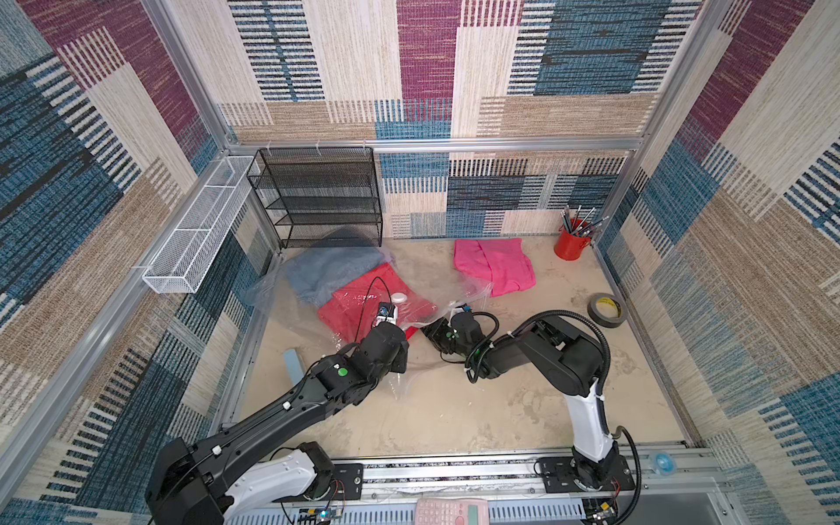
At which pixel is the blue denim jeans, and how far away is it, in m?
(316, 273), 1.050 m
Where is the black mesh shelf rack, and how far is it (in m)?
(312, 196), 1.115 m
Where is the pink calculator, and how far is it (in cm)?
(430, 511), 70.2 cm
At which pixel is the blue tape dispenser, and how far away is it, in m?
(666, 463), 0.771 m
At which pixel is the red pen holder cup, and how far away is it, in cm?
(574, 235), 107.3 cm
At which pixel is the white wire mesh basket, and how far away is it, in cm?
(184, 259), 72.4 cm
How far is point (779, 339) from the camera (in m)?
0.618
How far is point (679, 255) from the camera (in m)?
0.860
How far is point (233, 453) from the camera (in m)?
0.425
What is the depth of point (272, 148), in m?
0.934
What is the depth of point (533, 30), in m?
0.751
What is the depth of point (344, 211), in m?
1.161
